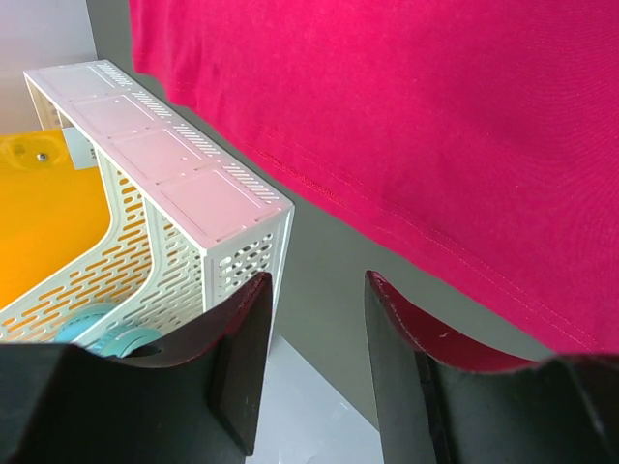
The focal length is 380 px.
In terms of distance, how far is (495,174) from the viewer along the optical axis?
18.8cm

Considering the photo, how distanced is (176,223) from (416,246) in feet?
0.557

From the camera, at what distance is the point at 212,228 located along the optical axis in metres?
0.278

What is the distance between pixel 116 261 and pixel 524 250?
0.407m

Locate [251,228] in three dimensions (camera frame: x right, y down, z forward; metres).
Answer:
(-0.048, -0.003, 0.289)

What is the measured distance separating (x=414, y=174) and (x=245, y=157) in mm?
170

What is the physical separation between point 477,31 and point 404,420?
0.166m

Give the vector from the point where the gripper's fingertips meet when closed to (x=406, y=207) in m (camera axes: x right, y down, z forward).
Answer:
(0.056, -0.035, 0.084)

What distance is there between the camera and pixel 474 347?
0.077 m

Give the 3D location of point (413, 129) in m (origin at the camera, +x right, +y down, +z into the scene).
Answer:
(0.055, -0.057, 0.209)

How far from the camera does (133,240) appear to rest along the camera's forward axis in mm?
425

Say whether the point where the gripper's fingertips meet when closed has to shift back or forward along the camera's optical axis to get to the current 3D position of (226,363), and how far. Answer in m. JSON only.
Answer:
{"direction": "back", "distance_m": 0.069}

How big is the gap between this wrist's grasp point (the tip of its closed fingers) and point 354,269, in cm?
15.1

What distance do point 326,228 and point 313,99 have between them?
0.099 m

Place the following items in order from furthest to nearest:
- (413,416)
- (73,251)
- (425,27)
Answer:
(73,251) → (425,27) → (413,416)

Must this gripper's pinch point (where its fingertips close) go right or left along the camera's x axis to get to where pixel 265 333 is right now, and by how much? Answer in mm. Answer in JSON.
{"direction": "left", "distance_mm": 18}

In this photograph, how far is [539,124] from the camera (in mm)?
165

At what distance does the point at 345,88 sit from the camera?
229 mm

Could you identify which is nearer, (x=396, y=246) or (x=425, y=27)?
(x=425, y=27)

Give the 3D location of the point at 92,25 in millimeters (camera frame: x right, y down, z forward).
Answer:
(-262, -245, 441)

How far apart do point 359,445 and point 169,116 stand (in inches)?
16.34

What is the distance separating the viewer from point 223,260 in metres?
0.288

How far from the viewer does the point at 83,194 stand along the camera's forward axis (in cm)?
38.8

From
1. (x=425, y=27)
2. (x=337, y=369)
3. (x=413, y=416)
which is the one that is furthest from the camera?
(x=337, y=369)

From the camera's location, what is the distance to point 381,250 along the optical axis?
0.881 ft

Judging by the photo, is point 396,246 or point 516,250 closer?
point 516,250

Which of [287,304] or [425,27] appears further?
[287,304]
